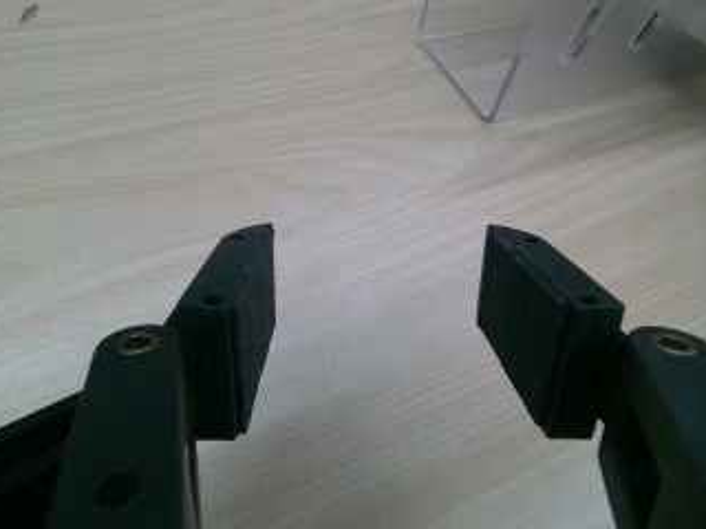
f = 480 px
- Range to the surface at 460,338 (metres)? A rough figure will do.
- Around 0.15 metres
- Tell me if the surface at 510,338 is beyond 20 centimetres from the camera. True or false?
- False
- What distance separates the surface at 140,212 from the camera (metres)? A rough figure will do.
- Around 0.17 metres
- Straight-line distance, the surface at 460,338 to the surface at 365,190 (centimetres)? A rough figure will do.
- Around 7 centimetres
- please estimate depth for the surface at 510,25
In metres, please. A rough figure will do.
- Around 0.26 metres
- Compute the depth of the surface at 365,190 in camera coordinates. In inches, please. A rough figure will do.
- Around 7 inches
